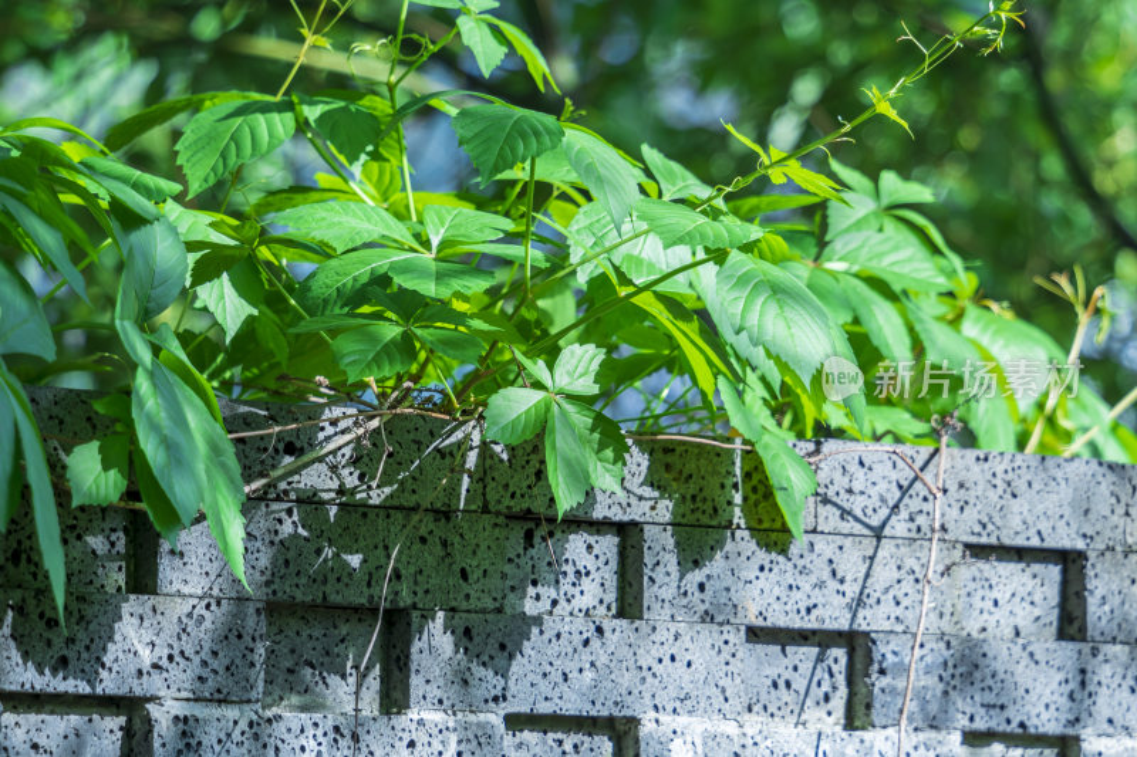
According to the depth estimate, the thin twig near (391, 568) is 885 mm from the camera.
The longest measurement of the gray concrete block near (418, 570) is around 250 mm.
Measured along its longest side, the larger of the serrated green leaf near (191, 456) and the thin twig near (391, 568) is the thin twig.
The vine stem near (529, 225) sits 862 mm from the camera.
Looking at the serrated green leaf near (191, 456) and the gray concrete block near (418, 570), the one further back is the gray concrete block.
